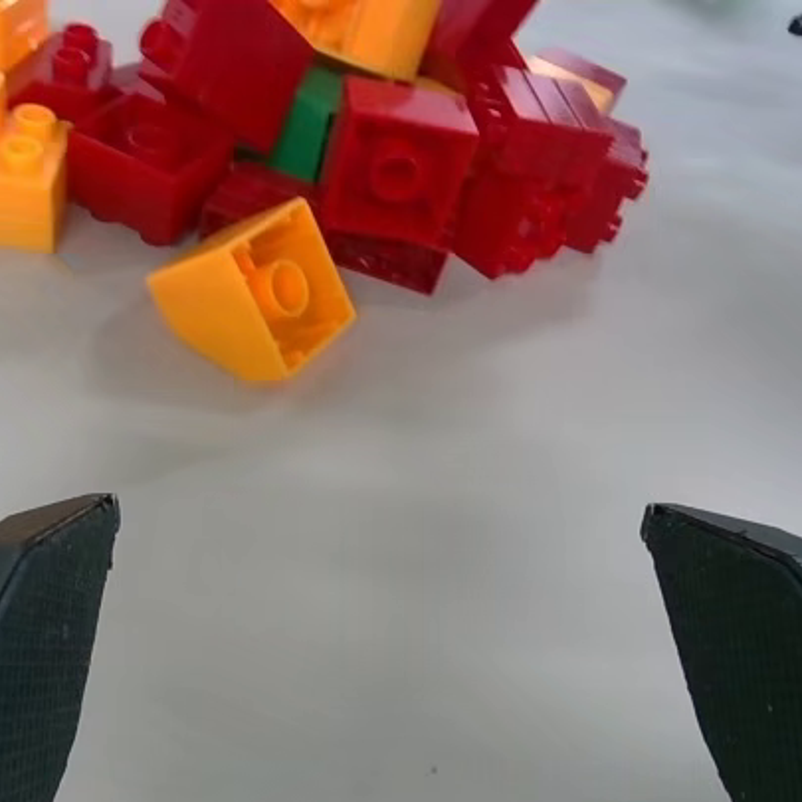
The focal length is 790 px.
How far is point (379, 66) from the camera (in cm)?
20.0
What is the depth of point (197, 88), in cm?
18.3
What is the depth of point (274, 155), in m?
0.203
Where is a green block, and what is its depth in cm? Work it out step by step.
Pixel: (296, 157)
Edge pixels: (290, 173), (331, 71)
Size in pixels = sqrt((331 - 290)**2 + (173 - 71)**2) = 110 px
True size ~ 2.7 cm
Distance = focal length * true size / size in pixels = 790 * 2.7 / 110 = 19.4 cm
